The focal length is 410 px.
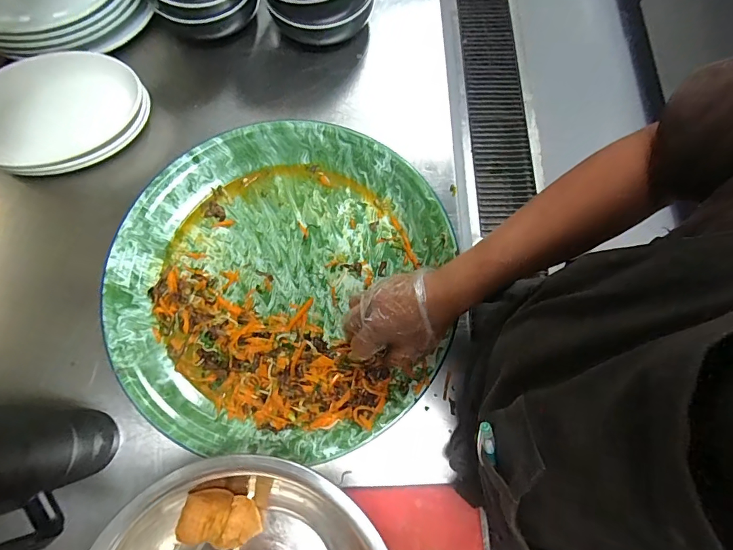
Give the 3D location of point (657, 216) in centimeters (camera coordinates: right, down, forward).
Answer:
(29.0, -5.8, 40.5)

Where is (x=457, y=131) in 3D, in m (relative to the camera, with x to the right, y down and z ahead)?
(0.368, -0.582, 1.646)

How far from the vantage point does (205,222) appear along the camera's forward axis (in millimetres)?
570

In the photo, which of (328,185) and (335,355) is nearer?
(335,355)

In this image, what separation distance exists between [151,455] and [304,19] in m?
0.620

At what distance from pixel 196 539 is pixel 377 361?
0.823 ft

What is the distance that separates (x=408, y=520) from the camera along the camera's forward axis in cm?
44.6

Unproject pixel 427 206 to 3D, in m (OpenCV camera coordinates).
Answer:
(0.080, -0.089, 0.532)

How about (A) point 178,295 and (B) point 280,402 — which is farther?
(A) point 178,295

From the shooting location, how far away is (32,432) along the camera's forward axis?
37.6 cm

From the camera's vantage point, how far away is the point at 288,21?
0.598m

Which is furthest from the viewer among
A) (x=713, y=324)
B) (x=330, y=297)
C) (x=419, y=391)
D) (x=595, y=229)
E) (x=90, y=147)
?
(x=90, y=147)

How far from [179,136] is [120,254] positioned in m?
0.227

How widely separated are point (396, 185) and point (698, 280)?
0.388 m

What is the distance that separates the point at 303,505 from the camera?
438mm

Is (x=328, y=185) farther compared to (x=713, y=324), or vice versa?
(x=328, y=185)

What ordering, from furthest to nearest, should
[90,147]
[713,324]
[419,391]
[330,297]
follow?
[90,147], [330,297], [419,391], [713,324]

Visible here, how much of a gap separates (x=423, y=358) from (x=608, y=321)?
254mm

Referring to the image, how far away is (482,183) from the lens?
1.563 m

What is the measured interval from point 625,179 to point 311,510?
45.6 centimetres

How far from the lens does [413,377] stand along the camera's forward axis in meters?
0.478

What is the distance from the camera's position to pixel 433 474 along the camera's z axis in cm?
48.0

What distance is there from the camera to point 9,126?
0.584 meters
